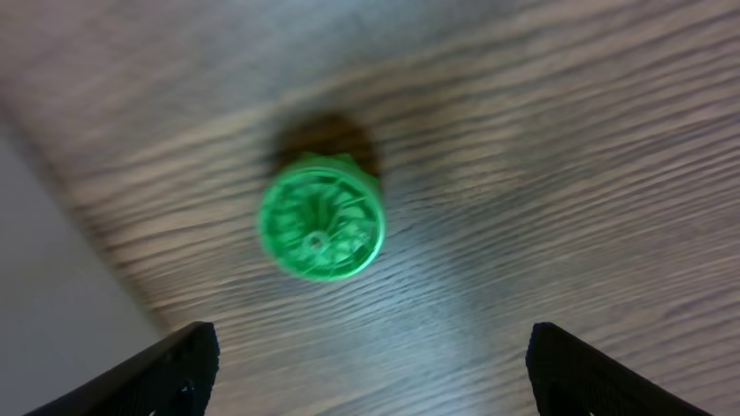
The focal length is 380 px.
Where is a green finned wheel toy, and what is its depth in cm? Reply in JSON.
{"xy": [322, 212], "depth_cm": 14.5}
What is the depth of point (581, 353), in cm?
7.4
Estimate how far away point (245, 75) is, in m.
0.15
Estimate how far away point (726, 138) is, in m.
0.16
